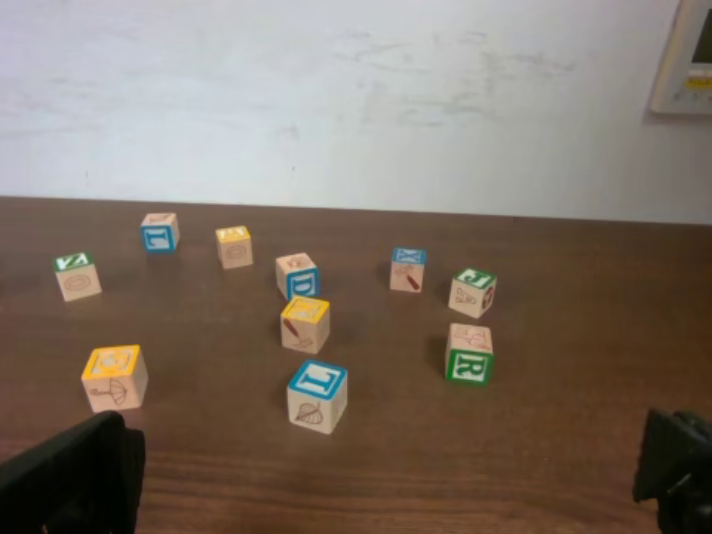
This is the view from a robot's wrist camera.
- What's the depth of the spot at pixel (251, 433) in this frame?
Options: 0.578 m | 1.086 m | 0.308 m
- 0.308 m
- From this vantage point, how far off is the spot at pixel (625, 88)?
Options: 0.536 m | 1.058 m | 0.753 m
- 0.536 m
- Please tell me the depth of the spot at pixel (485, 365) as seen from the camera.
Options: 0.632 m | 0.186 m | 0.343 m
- 0.343 m
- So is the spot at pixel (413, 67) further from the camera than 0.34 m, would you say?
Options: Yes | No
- Yes
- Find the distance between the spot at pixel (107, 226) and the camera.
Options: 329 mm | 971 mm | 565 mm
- 565 mm
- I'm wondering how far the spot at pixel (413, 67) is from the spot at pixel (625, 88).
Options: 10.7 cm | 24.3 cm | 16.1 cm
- 24.3 cm
